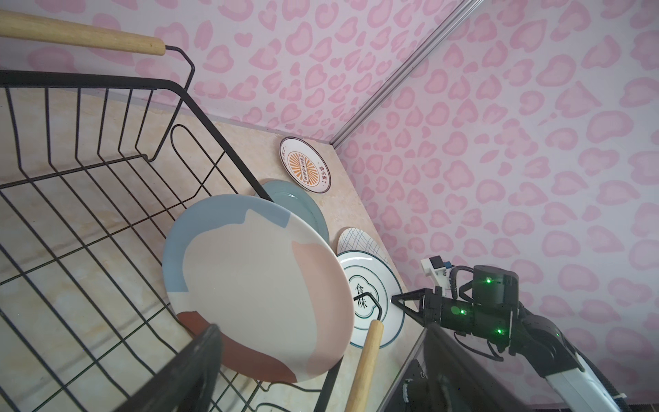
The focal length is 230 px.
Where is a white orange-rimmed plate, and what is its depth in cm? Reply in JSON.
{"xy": [303, 162], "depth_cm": 73.7}
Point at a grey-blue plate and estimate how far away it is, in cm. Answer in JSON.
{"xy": [287, 193], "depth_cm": 59.9}
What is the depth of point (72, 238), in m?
0.298
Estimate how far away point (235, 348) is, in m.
0.304
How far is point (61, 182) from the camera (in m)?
0.318
